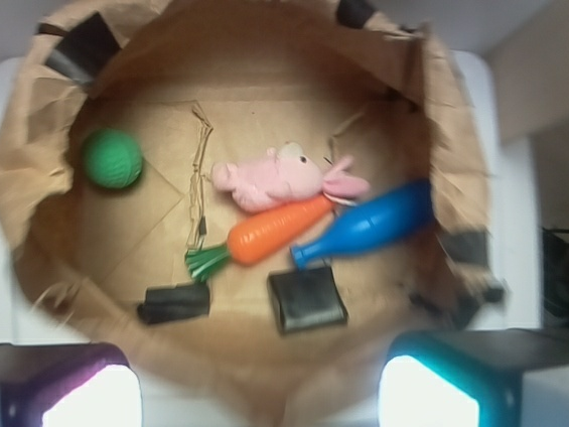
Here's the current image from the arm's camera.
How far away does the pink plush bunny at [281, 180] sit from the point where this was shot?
Close to 22 cm.
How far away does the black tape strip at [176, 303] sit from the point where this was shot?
Close to 25 cm.
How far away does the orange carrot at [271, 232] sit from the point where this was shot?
Close to 23 cm.
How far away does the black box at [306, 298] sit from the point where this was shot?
Close to 23 cm.
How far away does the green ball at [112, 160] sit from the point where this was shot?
Close to 22 cm.
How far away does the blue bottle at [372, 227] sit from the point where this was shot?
Close to 22 cm.
